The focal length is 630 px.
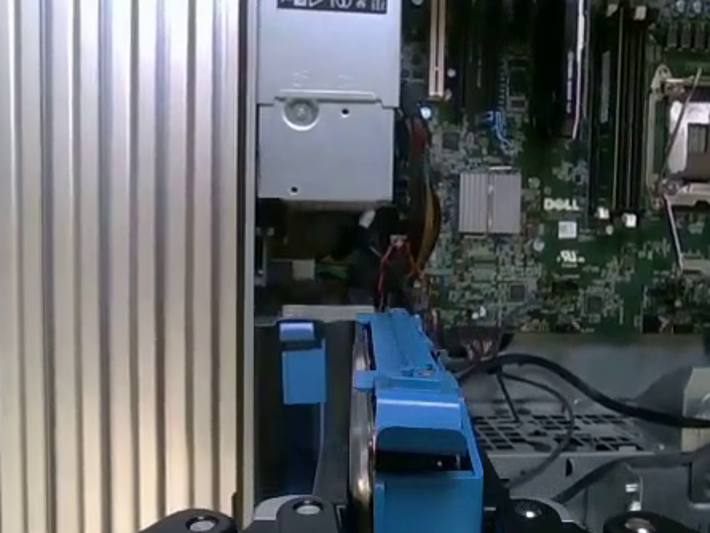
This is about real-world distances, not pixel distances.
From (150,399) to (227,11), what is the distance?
0.28 meters

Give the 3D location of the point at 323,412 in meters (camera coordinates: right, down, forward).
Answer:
(-0.015, 0.071, 0.306)

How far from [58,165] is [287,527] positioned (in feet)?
1.33

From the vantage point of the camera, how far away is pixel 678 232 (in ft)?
1.50

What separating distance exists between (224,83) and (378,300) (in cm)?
19.4

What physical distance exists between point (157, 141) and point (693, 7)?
38.7 cm

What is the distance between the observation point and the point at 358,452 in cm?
13.5

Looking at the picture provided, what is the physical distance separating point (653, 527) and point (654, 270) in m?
0.39

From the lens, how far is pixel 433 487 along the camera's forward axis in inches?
4.71

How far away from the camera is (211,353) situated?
45.4 centimetres

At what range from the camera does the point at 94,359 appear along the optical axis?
1.464ft

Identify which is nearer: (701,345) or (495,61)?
(495,61)

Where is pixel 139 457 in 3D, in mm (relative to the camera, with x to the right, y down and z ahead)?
(-157, 139, 454)

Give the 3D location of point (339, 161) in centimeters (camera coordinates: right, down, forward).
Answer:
(-0.7, -4.8, 29.2)

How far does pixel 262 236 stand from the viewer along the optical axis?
1.020 feet

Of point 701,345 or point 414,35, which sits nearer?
point 414,35

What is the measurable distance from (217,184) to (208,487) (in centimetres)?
22.1

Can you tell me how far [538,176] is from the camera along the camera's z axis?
44.4 cm

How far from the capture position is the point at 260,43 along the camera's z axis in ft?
0.94

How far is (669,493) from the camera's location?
0.37 metres
